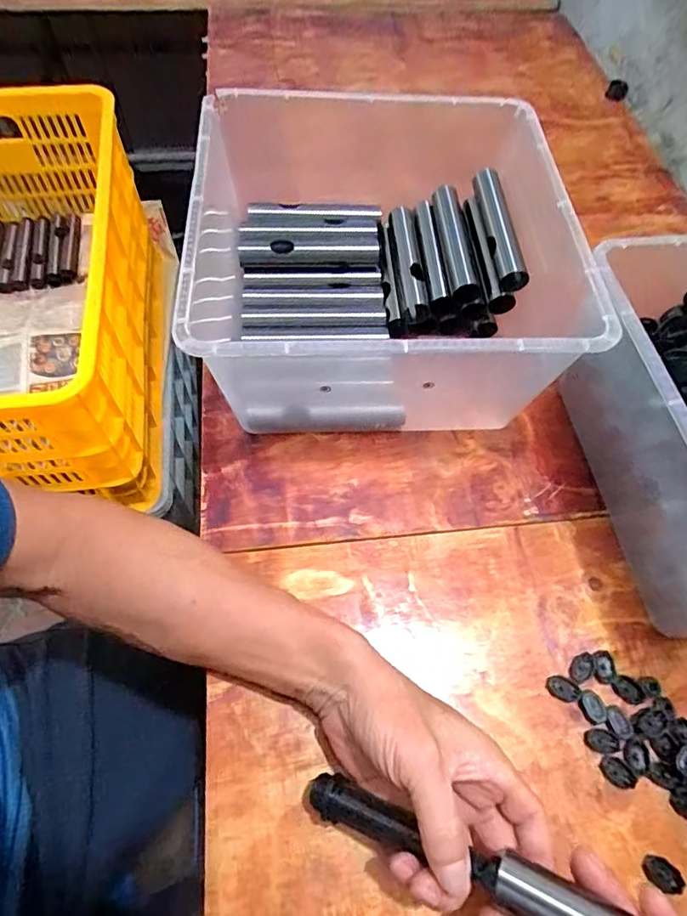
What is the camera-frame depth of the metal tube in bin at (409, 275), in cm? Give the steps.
Edges: (401, 206), (417, 325)
Real size across the view ≈ 12.2 cm
Size in pixels = √((417 - 401)² + (325 - 206)²) = 120 px
Focal length ≈ 520 px
Distance = focal length · real size / size in pixels = 520 · 12.2 / 120 = 52.9 cm
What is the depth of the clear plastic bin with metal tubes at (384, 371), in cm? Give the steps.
Edges: (173, 323), (620, 323)
Real size across the view ≈ 41.3 cm
Size in pixels = 620 - 173 = 447 px
Distance = focal length · real size / size in pixels = 520 · 41.3 / 447 = 48.0 cm
